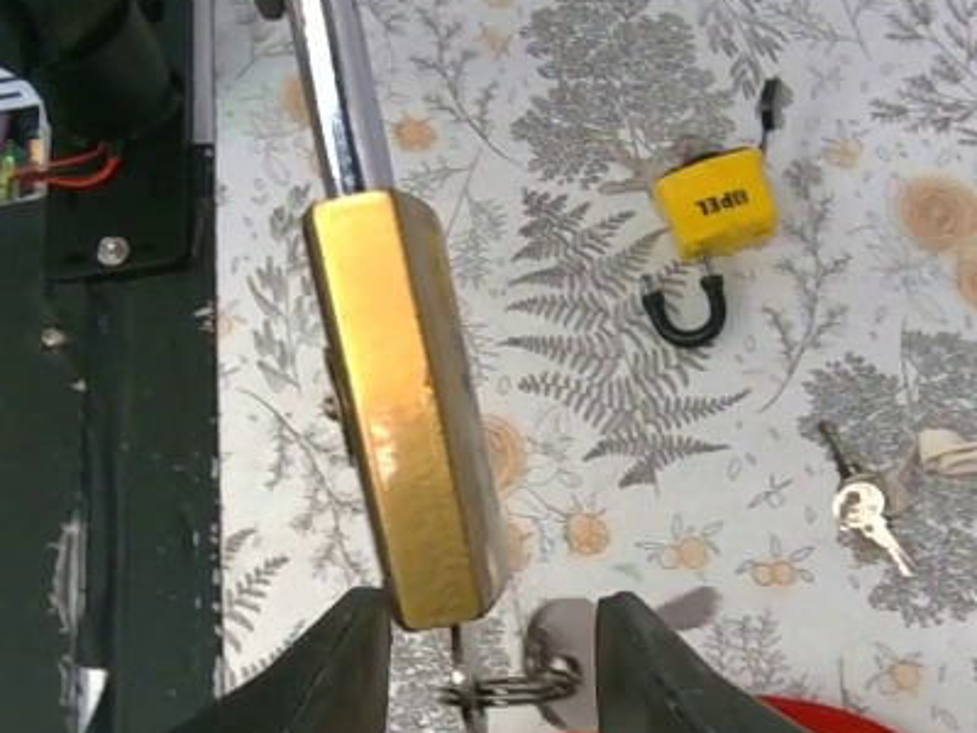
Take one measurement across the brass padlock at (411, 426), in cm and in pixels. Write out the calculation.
Physical size ≈ 4.6 cm
Edge pixels: (364, 194), (453, 627)
Apparent size = √((453 − 364)² + (627 − 194)²) = 442 px
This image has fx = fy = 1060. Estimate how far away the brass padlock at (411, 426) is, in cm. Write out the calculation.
Distance = focal length × physical size / apparent size = 1060 × 4.6 / 442 = 11.0 cm
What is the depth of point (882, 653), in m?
0.412
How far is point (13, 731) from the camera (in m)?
0.426
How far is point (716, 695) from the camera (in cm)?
10.2
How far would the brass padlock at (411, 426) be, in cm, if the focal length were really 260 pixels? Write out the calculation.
Distance = focal length × physical size / apparent size = 260 × 4.6 / 442 = 2.7 cm
